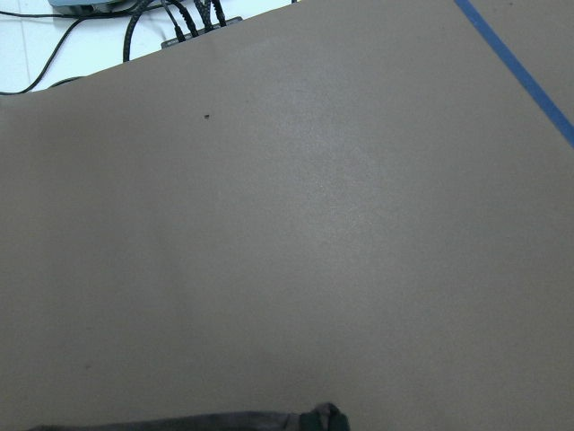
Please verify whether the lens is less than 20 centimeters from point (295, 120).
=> nope
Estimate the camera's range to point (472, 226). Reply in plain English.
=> Roughly 25 centimeters from the viewpoint.
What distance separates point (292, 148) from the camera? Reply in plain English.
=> About 28 centimeters.
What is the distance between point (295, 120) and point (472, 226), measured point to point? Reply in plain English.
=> Around 13 centimeters, point to point.
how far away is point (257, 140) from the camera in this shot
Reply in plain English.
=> Point (257, 140) sits about 29 centimeters away.
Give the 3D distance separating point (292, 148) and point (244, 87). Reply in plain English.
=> Somewhere around 7 centimeters.
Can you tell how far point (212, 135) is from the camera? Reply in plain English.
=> Estimated at 29 centimeters.
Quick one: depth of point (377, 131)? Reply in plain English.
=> About 28 centimeters.
